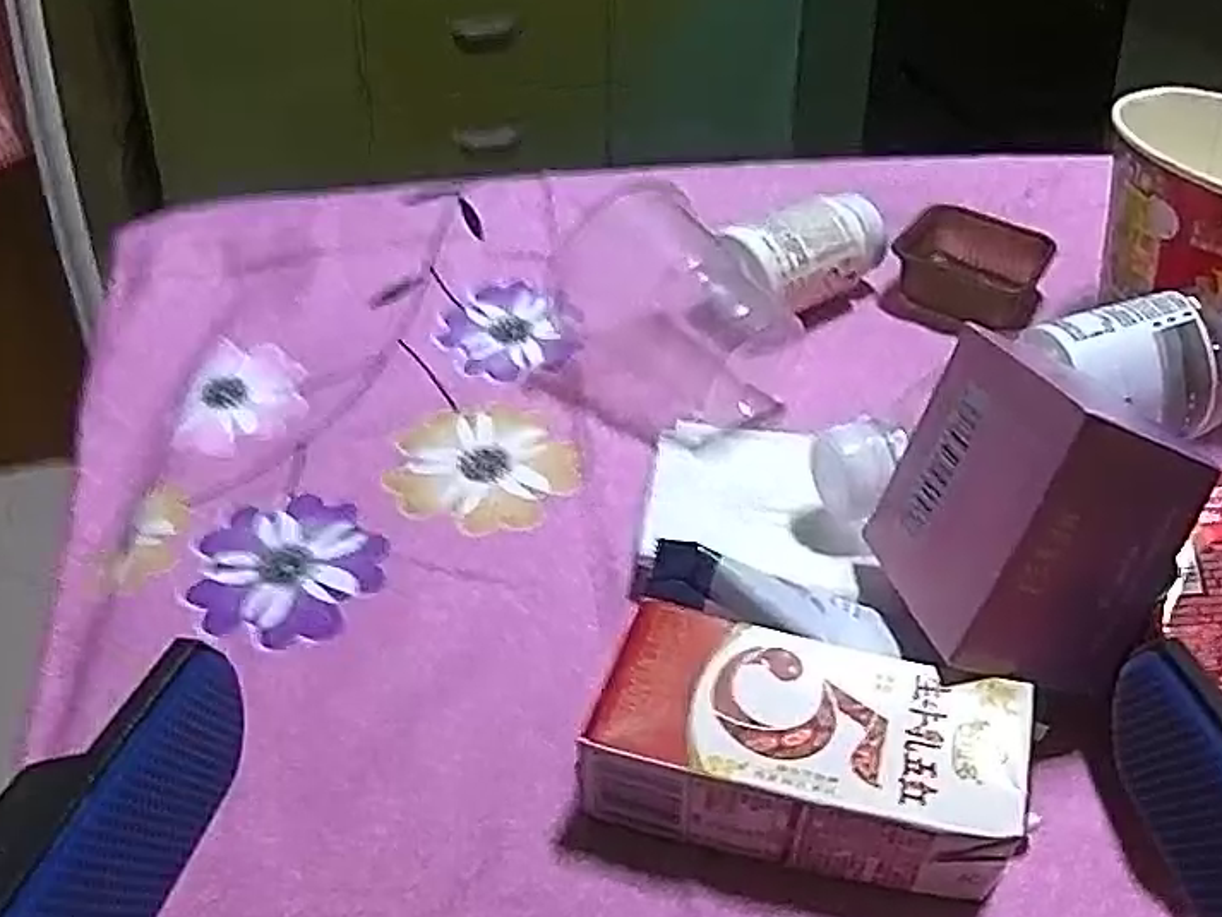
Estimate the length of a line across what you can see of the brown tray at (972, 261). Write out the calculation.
Real size ≈ 7.5 cm
Opposite edges: (891, 250), (1041, 298)
Apparent size = √((1041 − 891)² + (298 − 250)²) = 157 px
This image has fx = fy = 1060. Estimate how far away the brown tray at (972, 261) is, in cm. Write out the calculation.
Distance from the camera = focal length × real size / apparent size = 1060 × 7.5 / 157 = 50.6 cm
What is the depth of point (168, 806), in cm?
9.1
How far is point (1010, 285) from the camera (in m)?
0.481
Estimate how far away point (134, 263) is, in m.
0.483
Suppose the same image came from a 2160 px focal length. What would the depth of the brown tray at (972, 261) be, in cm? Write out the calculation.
Distance from the camera = focal length × real size / apparent size = 2160 × 7.5 / 157 = 103.2 cm
